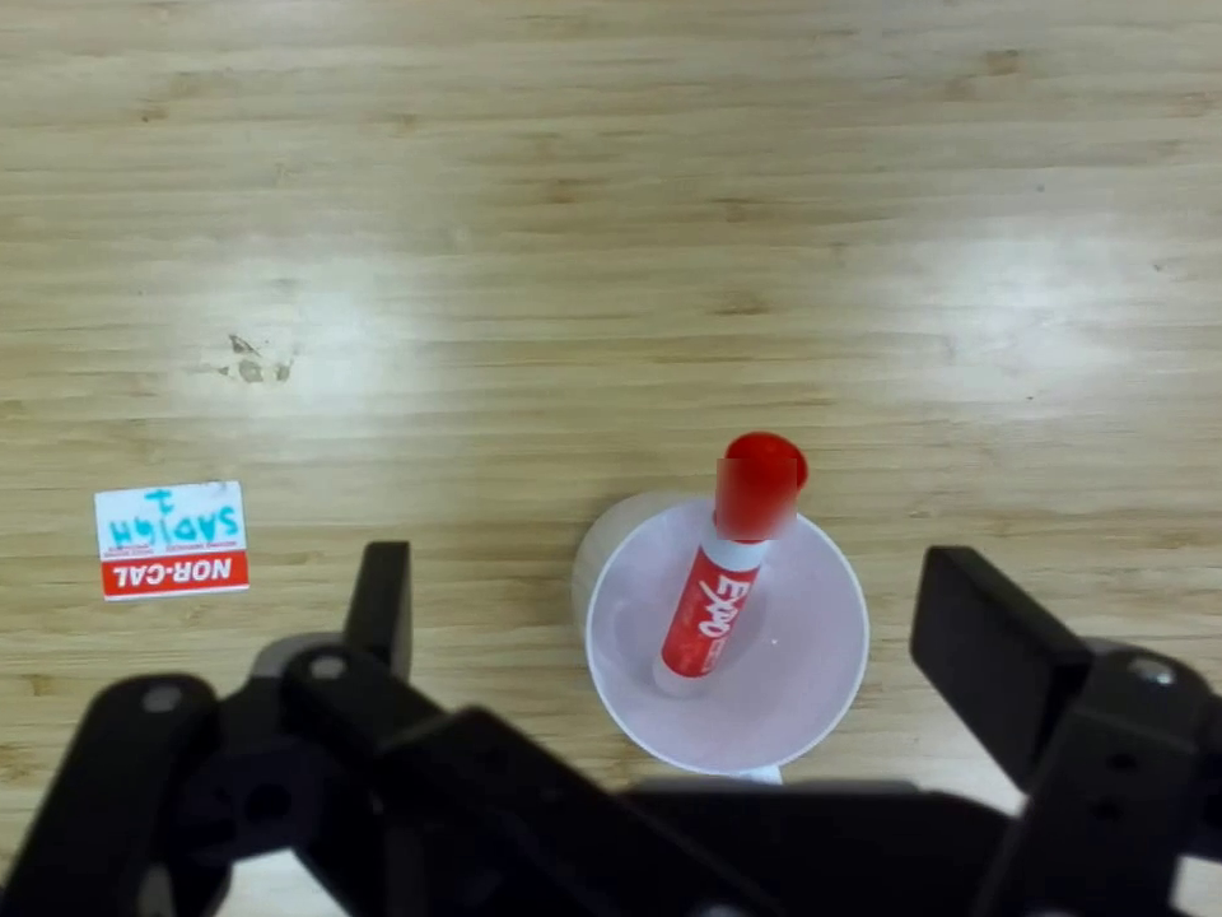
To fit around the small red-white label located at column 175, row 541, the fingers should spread 2.0 in.
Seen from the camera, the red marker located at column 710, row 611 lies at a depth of 9.7 in.
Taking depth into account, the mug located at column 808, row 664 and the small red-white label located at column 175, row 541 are 8.3 in apart.
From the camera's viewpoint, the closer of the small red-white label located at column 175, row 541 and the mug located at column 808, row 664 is the mug.
